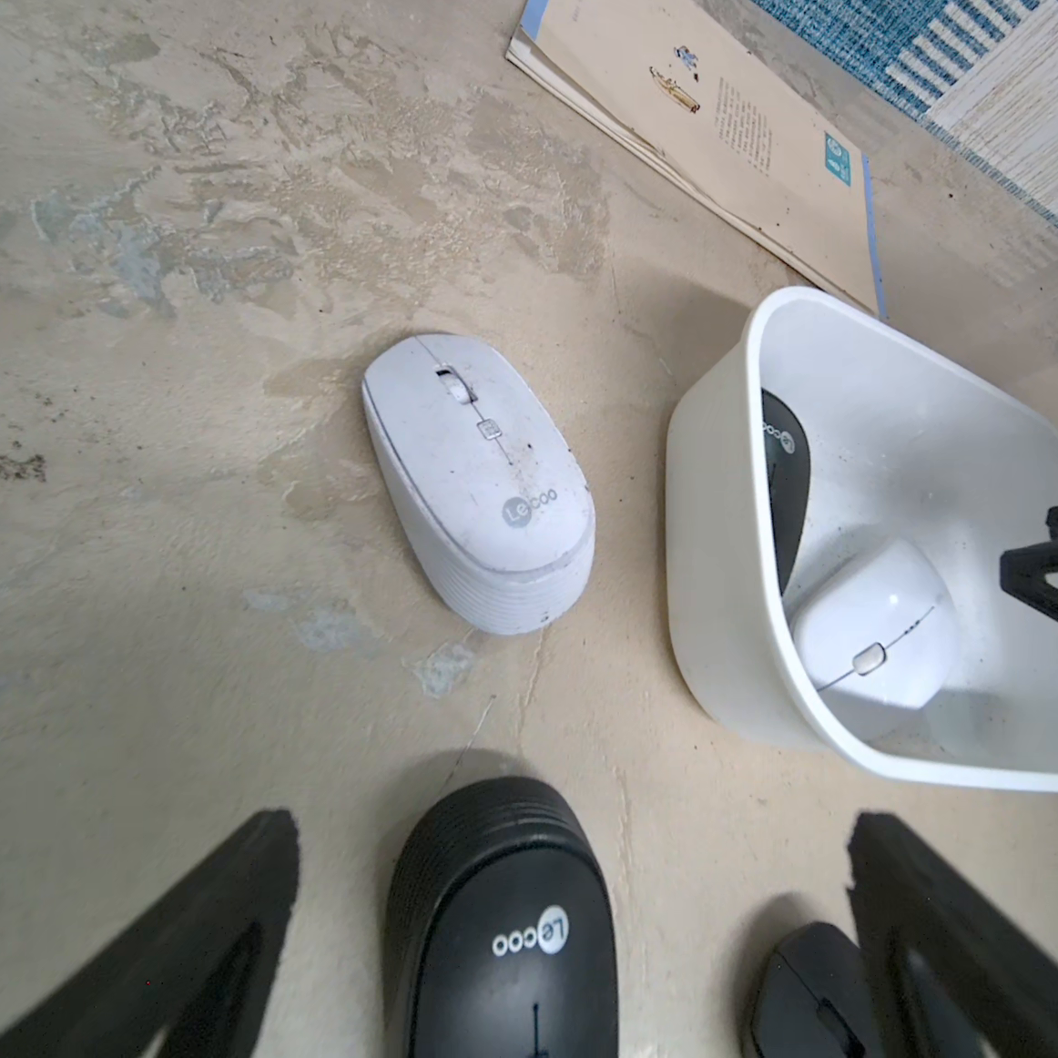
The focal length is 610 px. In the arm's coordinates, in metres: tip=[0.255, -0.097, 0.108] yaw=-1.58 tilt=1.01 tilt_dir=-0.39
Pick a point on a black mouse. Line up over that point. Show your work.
Black mouse: pixel (496, 911)
Where the gripper would land: (428, 826)
Error right in the picture: about 0.013 m
Error up in the picture: about -0.017 m
Picture right, in the arm's axes = (cos(yaw), sin(yaw)) = (cos(-1.58), sin(-1.58)) = (-0.009, -1.000)
Picture up, in the arm's axes = (-sin(yaw), cos(yaw)) = (1.000, -0.009)
Move = error right * picture right + error up * picture up = 0.013 * (-0.009, -1.000) + (-0.017) * (1.000, -0.009) = (-0.017, -0.013) m
Target = tip + move = (0.255, -0.097) + (-0.017, -0.013) = (0.238, -0.110) m
Distance to move = sqrt((-0.017)^2 + (-0.013)^2) = 0.021 m
Already lined up (within 0.02 m)? 0.021 >= 0.02, so no
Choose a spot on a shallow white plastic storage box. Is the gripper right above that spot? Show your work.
Shallow white plastic storage box: pixel (940, 460)
Where the gripper would land: (428, 826)
Error right in the picture: about 0.256 m
Error up in the picture: about 0.158 m
Picture right, in the arm's axes = (cos(yaw), sin(yaw)) = (cos(-1.58), sin(-1.58)) = (-0.009, -1.000)
Picture up, in the arm's axes = (-sin(yaw), cos(yaw)) = (1.000, -0.009)
Move = error right * picture right + error up * picture up = 0.256 * (-0.009, -1.000) + 0.158 * (1.000, -0.009) = (0.156, -0.257) m
Target = tip + move = (0.255, -0.097) + (0.156, -0.257) = (0.411, -0.354) m
Distance to move = sqrt(0.156^2 + (-0.257)^2) = 0.301 m
Lined up (within 0.02 m)? 0.301 >= 0.02, so no
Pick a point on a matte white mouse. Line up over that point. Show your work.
Matte white mouse: pixel (491, 494)
Where the gripper would land: (428, 826)
Error right in the picture: about 0.004 m
Error up in the picture: about 0.082 m
Picture right, in the arm's axes = (cos(yaw), sin(yaw)) = (cos(-1.58), sin(-1.58)) = (-0.009, -1.000)
Picture up, in the arm's axes = (-sin(yaw), cos(yaw)) = (1.000, -0.009)
Move = error right * picture right + error up * picture up = 0.004 * (-0.009, -1.000) + 0.082 * (1.000, -0.009) = (0.082, -0.005) m
Target = tip + move = (0.255, -0.097) + (0.082, -0.005) = (0.337, -0.102) m
Distance to move = sqrt(0.082^2 + (-0.005)^2) = 0.082 m
Already lined up (within 0.02 m)? 0.082 >= 0.02, so no
